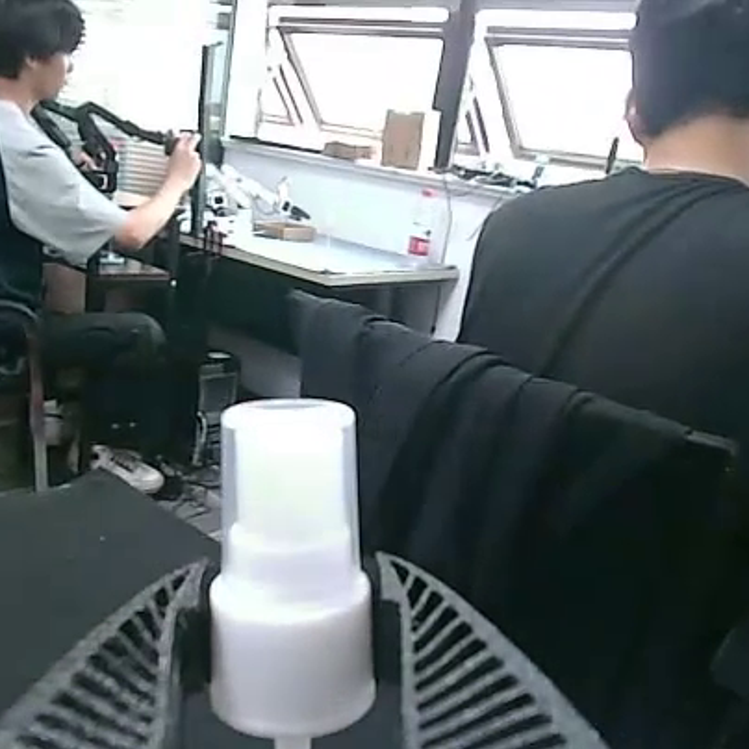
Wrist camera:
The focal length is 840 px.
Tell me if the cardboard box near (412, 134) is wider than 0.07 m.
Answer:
yes
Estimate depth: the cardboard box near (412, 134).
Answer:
94.2 in
